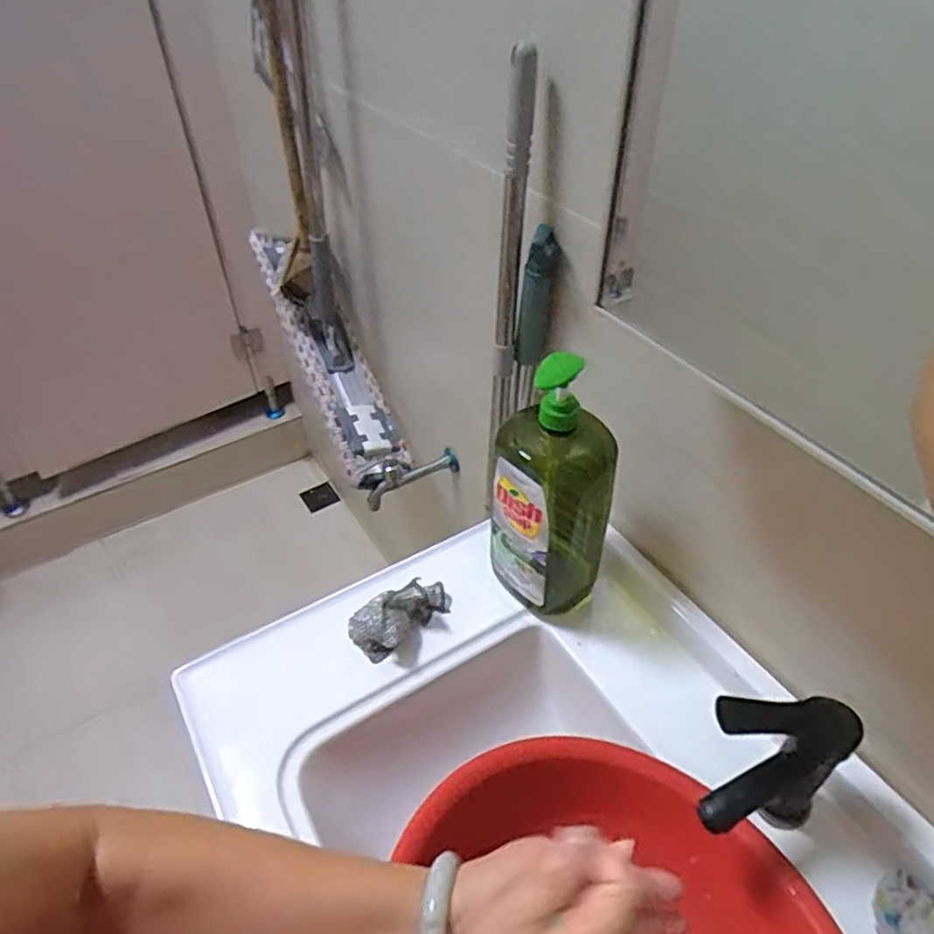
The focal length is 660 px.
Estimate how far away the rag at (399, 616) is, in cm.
71.0
